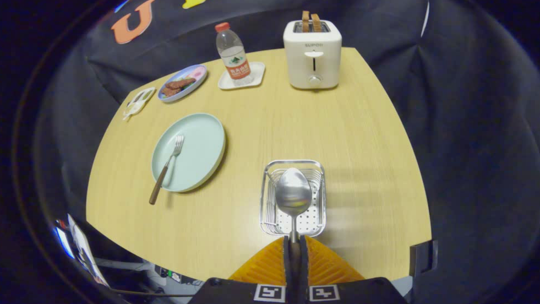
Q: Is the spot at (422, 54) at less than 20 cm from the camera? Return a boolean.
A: false
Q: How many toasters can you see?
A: There is one toaster.
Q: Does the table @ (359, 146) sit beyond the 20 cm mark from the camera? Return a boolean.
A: true
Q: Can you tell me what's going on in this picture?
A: A gripper holds a metal spoon over a small metal basket on a wooden table, with a plate and fork, a bottle, a dish of food and a white toaster also on the table.
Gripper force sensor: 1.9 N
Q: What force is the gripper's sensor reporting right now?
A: 1.9 N
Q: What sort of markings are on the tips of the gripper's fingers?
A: They have black-and-white square markers on them.
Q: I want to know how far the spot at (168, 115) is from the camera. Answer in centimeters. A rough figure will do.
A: 49
